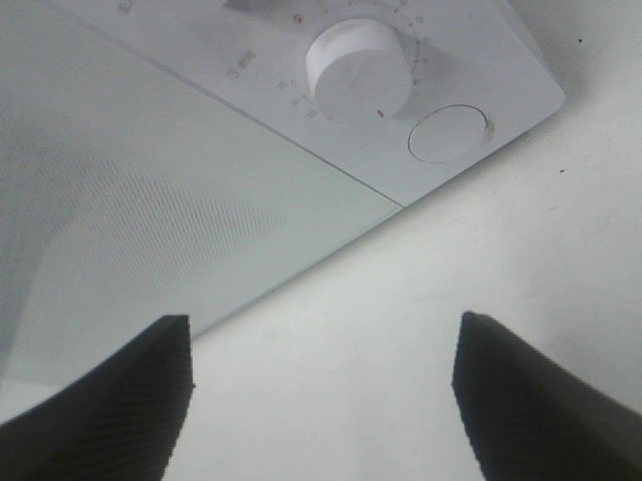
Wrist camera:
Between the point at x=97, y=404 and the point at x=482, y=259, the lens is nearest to the point at x=97, y=404.
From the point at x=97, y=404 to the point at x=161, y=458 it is 3.0 centimeters.
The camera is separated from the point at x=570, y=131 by 24.0 centimeters.
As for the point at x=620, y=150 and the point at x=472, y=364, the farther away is the point at x=620, y=150.
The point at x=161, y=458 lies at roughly 10.2 centimeters from the camera.
